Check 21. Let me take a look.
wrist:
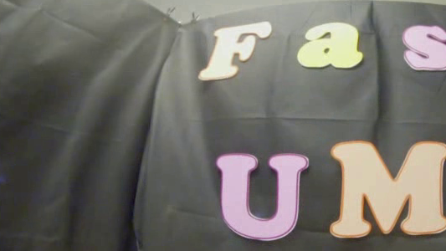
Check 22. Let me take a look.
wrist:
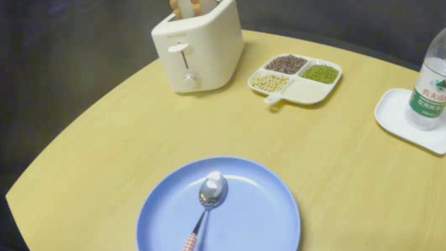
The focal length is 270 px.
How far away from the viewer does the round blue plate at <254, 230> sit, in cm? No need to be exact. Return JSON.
{"result_cm": 31}
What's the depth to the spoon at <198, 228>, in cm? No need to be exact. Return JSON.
{"result_cm": 31}
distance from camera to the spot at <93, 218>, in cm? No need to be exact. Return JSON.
{"result_cm": 40}
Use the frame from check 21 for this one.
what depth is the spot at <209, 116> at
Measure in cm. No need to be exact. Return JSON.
{"result_cm": 101}
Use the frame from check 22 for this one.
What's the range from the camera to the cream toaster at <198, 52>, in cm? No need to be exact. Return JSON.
{"result_cm": 48}
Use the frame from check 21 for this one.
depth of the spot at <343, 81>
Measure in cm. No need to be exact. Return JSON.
{"result_cm": 83}
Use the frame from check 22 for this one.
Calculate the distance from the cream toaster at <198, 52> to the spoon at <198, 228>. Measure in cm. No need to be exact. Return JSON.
{"result_cm": 34}
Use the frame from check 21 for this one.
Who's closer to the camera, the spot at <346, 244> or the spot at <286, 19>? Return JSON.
{"result": "spot at <346, 244>"}
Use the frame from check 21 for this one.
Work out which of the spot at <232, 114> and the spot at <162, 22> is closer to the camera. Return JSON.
{"result": "spot at <232, 114>"}
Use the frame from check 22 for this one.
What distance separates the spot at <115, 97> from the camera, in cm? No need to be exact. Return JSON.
{"result_cm": 65}
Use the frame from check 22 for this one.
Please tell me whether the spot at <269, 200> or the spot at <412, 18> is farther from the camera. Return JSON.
{"result": "spot at <412, 18>"}
